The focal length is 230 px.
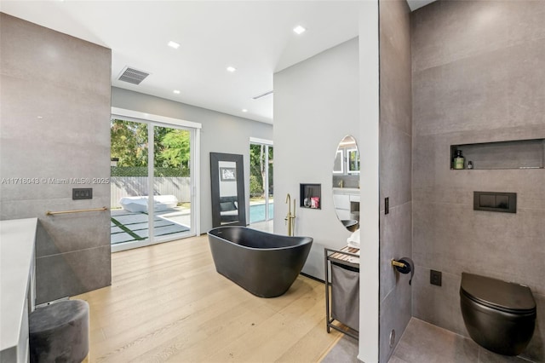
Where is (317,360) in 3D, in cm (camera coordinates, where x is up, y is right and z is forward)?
(-132, 33, 169)

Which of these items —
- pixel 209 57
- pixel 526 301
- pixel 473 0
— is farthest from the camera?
pixel 209 57

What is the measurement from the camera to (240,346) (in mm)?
1830

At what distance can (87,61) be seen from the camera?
267 centimetres

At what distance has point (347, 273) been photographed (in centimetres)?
190

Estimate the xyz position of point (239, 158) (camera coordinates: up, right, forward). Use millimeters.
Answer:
(599, -838, 5875)

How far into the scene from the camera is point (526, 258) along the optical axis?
5.53ft

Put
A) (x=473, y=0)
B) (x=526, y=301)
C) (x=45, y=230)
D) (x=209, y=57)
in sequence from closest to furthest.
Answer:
(x=526, y=301) < (x=473, y=0) < (x=45, y=230) < (x=209, y=57)

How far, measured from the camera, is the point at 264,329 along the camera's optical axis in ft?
6.66

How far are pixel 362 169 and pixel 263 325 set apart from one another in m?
1.63

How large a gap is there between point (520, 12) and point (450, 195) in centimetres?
142

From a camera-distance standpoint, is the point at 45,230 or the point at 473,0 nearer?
the point at 473,0

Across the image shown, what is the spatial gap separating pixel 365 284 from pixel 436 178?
1197mm

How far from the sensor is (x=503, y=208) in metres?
1.77

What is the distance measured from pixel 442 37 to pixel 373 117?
1246 mm

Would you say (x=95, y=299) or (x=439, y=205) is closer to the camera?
(x=439, y=205)

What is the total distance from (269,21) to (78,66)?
7.27ft

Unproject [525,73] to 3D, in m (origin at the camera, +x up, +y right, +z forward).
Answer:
(0.78, 1.84, 1.67)

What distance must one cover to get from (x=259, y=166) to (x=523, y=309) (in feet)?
18.3

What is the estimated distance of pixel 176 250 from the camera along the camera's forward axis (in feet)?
13.8

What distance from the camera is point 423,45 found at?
2.10m

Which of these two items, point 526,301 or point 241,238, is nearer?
point 526,301

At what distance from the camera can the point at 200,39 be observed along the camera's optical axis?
2.63 m
